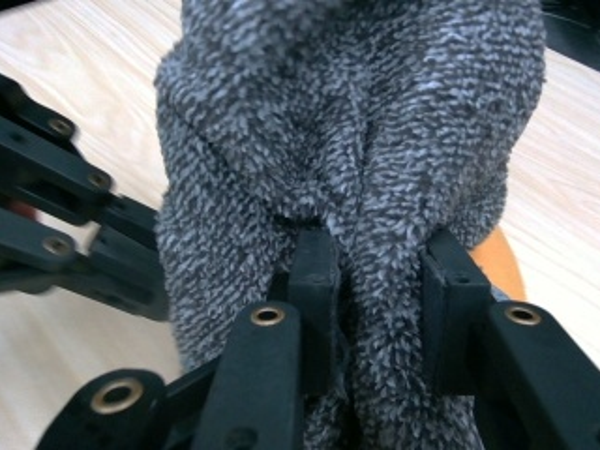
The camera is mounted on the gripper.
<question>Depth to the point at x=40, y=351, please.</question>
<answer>21.3 cm</answer>
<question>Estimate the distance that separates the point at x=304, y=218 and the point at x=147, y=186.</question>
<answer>21.0 cm</answer>
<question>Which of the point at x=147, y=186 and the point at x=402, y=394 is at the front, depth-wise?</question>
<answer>The point at x=402, y=394</answer>
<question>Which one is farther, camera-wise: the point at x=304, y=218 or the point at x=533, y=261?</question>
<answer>The point at x=533, y=261</answer>
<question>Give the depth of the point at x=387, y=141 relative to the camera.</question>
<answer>8.3 cm</answer>
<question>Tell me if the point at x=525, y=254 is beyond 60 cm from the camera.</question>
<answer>No</answer>
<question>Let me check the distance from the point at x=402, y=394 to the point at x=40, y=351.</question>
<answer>20.1 cm</answer>
